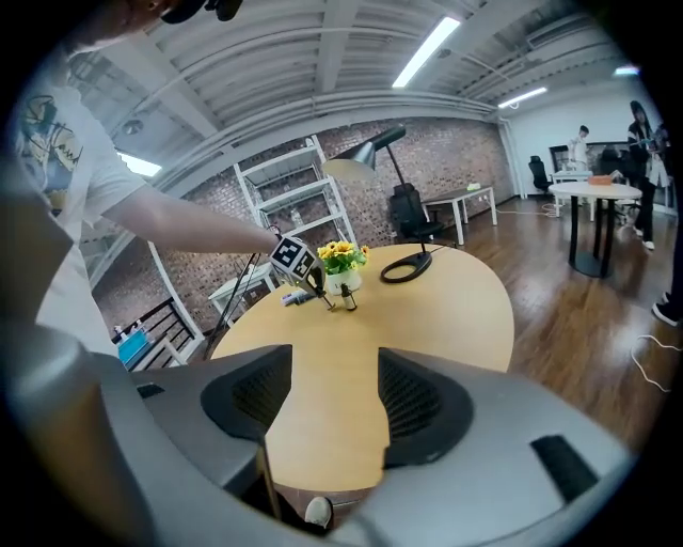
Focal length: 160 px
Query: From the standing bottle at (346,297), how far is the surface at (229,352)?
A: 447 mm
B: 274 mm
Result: A: 447 mm
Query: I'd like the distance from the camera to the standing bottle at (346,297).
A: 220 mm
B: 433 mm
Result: B: 433 mm
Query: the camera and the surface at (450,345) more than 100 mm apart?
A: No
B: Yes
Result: B: Yes
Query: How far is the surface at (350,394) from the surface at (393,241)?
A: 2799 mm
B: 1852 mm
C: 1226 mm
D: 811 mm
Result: A: 2799 mm
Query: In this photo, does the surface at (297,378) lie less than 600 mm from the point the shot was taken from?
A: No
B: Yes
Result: B: Yes
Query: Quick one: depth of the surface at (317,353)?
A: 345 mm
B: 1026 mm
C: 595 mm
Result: A: 345 mm
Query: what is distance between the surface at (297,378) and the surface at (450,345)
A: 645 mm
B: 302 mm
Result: B: 302 mm
